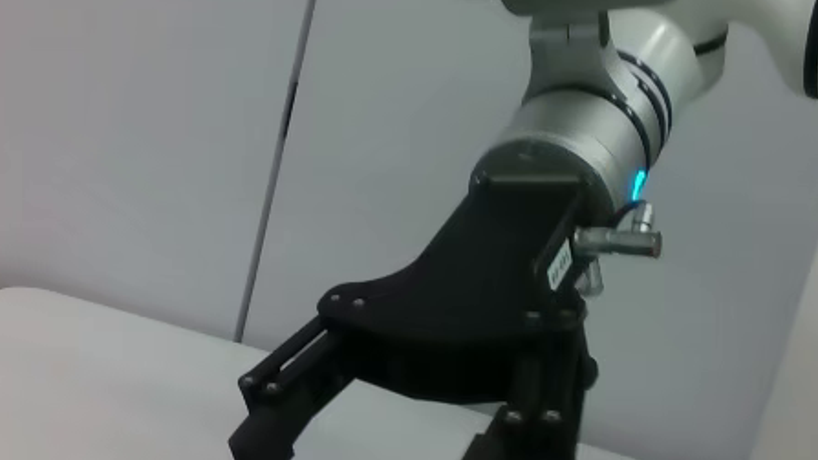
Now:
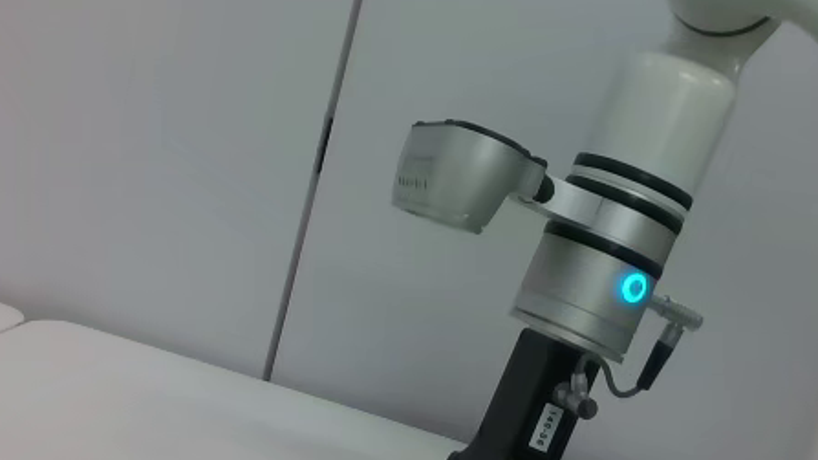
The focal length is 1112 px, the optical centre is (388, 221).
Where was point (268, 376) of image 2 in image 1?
[239, 338]
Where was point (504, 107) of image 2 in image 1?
[466, 70]
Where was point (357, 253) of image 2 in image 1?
[325, 216]
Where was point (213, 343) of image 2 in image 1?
[184, 307]
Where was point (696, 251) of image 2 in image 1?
[654, 209]
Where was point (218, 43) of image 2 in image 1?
[183, 9]
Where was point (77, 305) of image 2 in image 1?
[49, 271]
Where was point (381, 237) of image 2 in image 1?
[348, 200]
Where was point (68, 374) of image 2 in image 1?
[41, 339]
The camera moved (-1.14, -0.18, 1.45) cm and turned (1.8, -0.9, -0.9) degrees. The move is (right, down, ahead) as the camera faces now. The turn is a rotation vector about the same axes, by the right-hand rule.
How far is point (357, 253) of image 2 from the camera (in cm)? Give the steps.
In image 1: (325, 216)
Lens distortion: small
With the camera's turn undone = (325, 216) rotated by (-1.8, 0.9, 0.9) degrees = (342, 250)
Disparity in x = 342 - 357 = -15 px
Pixels from centre = 342 - 388 = -46 px
Depth = (focal length * move right - pixels from centre * move ahead) / disparity = (1112 * (-1.14) - (-46) * 1.45) / (-15) = (-1267.68 - (-66.7)) / (-15) = -1200.98 / (-15) = 80.1 cm
